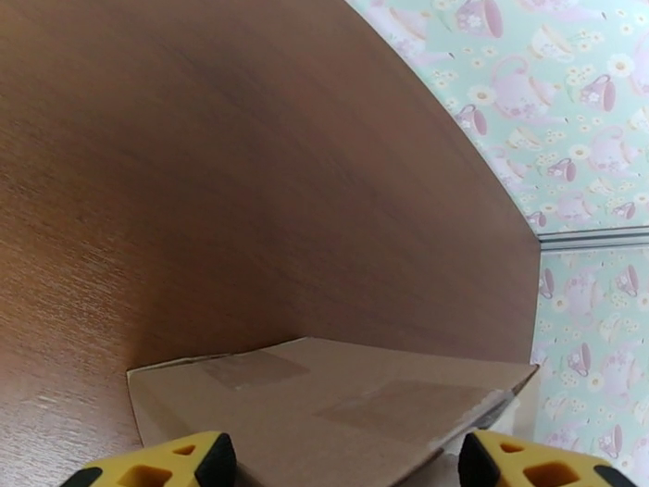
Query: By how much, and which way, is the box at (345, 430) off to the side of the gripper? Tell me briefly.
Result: 0.004 metres left to line up with the box.
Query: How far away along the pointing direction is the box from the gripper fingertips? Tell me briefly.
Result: 0.019 metres in the pointing direction.
